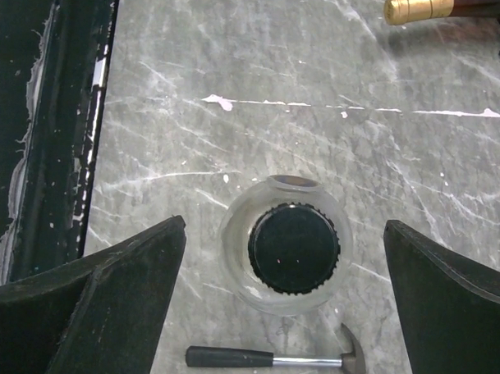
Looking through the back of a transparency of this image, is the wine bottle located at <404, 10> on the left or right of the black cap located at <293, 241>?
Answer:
left
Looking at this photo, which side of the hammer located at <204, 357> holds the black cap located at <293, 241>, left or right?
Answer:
right
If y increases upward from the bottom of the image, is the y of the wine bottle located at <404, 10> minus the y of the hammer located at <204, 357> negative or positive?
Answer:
positive
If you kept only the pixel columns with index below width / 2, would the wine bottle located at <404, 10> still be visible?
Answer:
no
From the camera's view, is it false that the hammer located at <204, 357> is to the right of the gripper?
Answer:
yes
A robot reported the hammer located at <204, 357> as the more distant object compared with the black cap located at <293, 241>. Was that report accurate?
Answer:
yes
